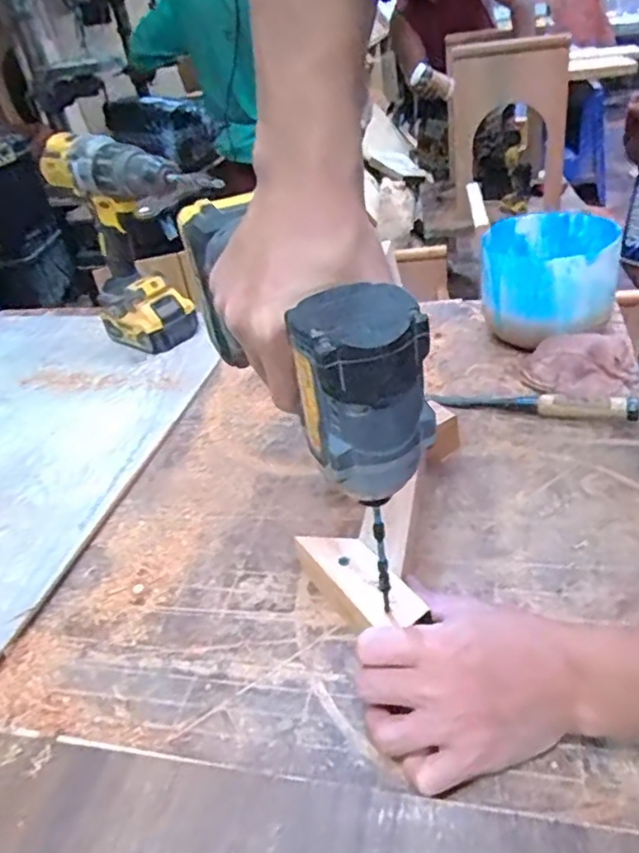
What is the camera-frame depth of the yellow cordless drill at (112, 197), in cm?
77.2
